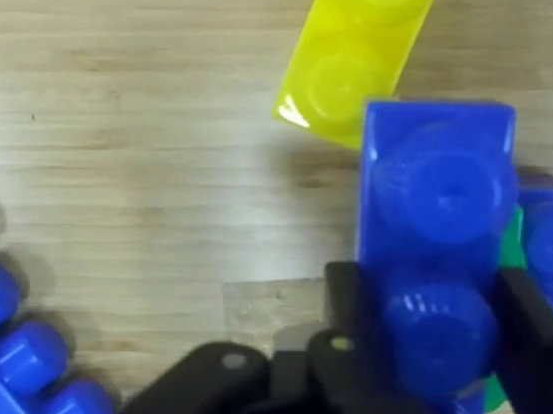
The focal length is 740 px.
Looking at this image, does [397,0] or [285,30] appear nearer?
[397,0]

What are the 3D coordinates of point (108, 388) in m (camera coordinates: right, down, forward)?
(-0.074, 0.080, 0.326)

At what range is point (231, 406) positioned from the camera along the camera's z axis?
108mm

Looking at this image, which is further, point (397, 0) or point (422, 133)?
point (397, 0)

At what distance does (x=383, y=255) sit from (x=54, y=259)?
0.199 meters

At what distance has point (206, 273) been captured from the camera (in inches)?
12.29

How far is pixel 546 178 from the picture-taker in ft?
0.909

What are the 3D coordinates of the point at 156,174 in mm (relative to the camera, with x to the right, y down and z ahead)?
(-49, -13, 306)

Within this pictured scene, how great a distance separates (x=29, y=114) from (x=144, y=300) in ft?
0.295

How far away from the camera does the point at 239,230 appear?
1.007 ft

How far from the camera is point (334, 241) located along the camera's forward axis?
0.304 m

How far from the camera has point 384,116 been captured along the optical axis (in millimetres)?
159

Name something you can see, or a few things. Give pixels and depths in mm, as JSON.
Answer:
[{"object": "held block", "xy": [438, 176], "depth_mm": 141}]

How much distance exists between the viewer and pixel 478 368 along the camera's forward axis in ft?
0.484

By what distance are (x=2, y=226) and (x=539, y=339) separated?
0.246 meters

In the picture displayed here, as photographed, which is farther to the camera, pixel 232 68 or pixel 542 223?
pixel 232 68

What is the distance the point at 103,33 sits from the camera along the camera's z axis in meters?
0.297

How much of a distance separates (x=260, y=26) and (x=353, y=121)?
106mm
